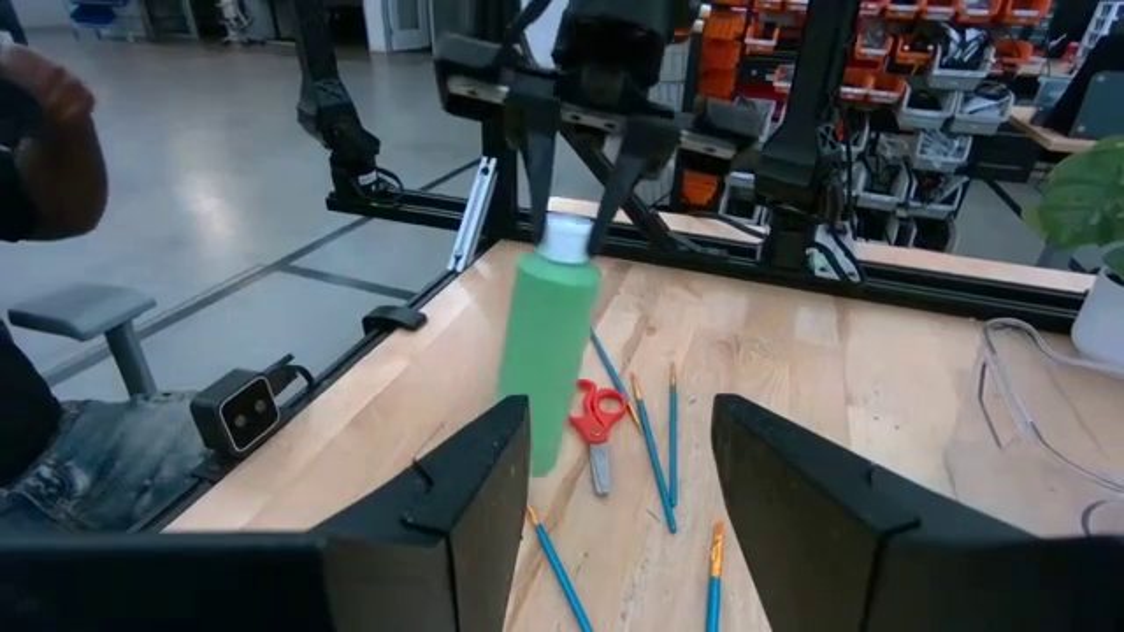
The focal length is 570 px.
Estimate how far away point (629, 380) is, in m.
0.505
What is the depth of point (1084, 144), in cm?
168.6
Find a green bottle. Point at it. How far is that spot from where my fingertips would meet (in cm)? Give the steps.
Where the fingertips would meet: at (619, 414), depth ≈ 10.9 cm
Green bottle: at (555, 288), depth ≈ 30.7 cm
Forward = object depth - fingertip depth = 30.7 - 10.9 = 19.8 cm
Right of the fingertips ≈ -1.5 cm
Down from the fingertips ≈ -3.5 cm
Total distance = sqrt(forward^2 + right^2 + down^2) = sqrt(19.8^2 + (-1.5)^2 + (-3.5)^2) = 20.2 cm
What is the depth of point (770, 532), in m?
0.082
